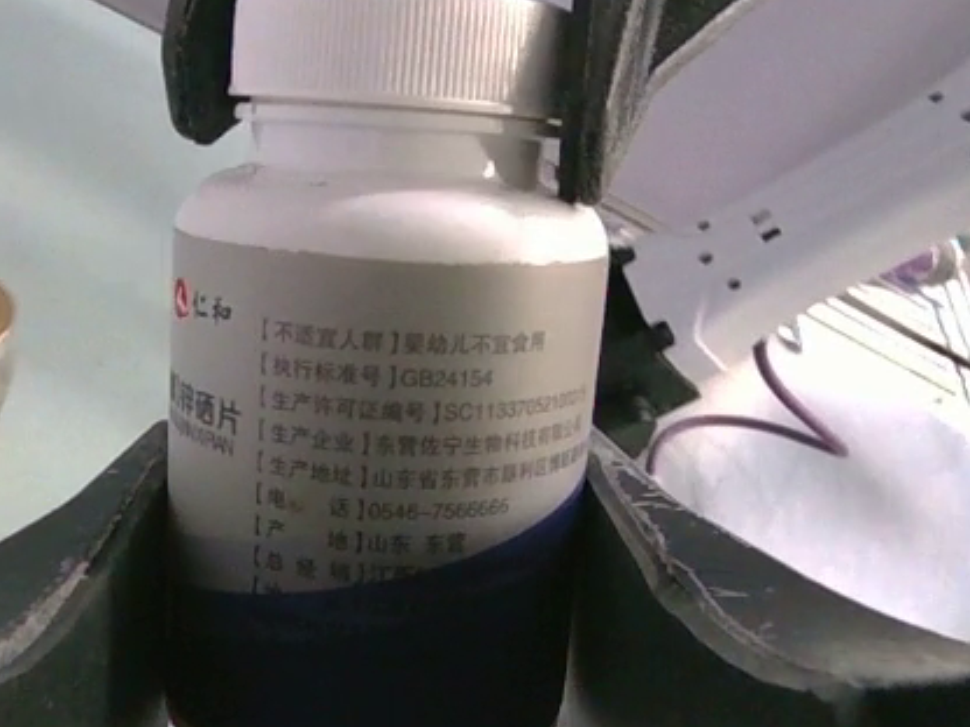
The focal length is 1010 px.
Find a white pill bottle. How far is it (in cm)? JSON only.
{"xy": [390, 278], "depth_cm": 10.1}
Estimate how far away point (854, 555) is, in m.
0.686
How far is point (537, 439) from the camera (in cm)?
11.0
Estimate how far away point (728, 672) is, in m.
0.073
